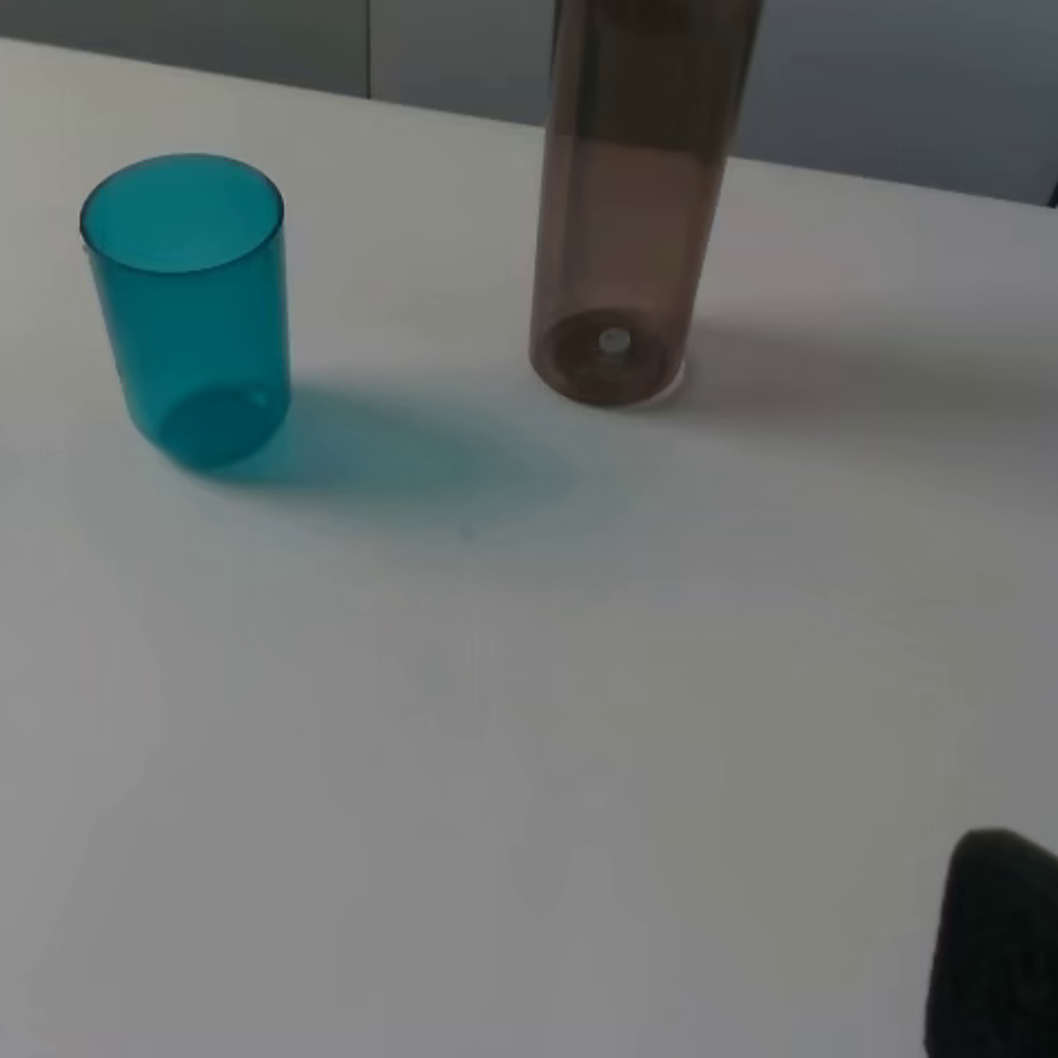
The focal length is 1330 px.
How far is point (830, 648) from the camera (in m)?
0.450
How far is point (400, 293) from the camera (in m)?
0.578
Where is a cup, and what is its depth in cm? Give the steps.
Location: (180, 231)
Edge pixels: (179, 155), (191, 466)
Apparent span = √((191 − 179)² + (466 − 155)²) = 311 px
Actual span ≈ 11.2 cm
Distance from the camera = focal length × actual span ÷ apparent span = 1330 × 11.2 ÷ 311 = 47.9 cm
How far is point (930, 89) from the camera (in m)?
0.734
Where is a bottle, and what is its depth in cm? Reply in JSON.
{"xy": [648, 65], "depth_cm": 41.7}
